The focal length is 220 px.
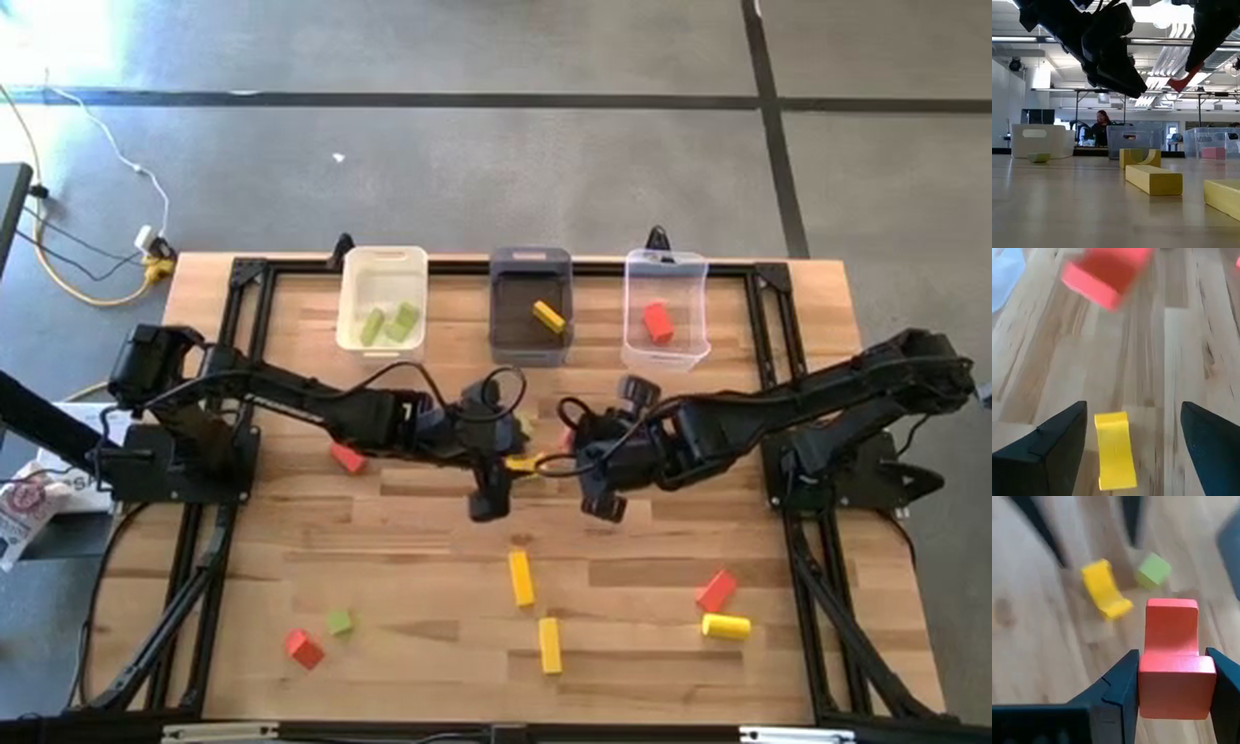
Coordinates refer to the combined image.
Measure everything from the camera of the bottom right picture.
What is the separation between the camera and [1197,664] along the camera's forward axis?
0.08m

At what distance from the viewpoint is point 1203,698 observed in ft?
0.27

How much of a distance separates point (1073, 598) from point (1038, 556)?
2.50 inches

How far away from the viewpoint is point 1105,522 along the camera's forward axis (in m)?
0.29

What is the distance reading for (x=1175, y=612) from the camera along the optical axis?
10.2 centimetres

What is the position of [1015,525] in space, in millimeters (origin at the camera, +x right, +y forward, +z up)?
(-115, 279, 111)

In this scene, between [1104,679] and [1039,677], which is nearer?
[1104,679]

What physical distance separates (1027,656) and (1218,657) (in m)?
0.22

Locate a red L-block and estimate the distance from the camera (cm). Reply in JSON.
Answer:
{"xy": [1173, 668], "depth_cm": 8.2}

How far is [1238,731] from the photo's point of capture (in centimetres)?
6.1

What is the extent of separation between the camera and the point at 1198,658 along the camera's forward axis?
0.09 metres

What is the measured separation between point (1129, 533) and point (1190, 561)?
17.4 cm

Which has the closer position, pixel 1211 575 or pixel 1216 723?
pixel 1216 723

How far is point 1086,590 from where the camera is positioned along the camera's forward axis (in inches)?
10.85

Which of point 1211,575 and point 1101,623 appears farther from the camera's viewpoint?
point 1211,575

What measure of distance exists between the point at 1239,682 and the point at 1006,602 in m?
0.25

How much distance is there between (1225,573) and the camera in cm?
30.7

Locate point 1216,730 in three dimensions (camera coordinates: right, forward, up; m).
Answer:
(0.037, 0.077, -0.041)
